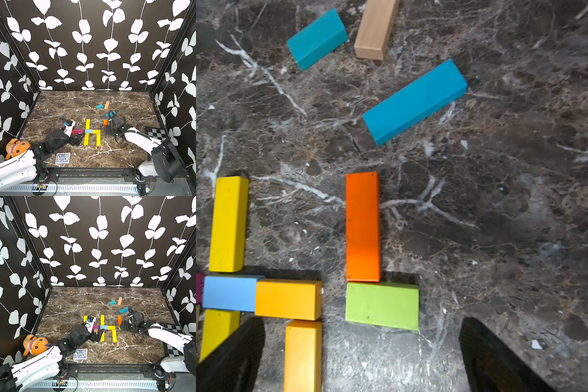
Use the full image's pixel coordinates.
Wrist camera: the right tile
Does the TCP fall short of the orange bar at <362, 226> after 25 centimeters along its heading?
No.
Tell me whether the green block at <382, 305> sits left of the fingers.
No.
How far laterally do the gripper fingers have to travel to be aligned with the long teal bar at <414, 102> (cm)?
4.7 centimeters to the right.
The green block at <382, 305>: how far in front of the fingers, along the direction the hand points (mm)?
63 millimeters.
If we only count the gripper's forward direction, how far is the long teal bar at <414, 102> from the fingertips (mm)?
152 millimeters.
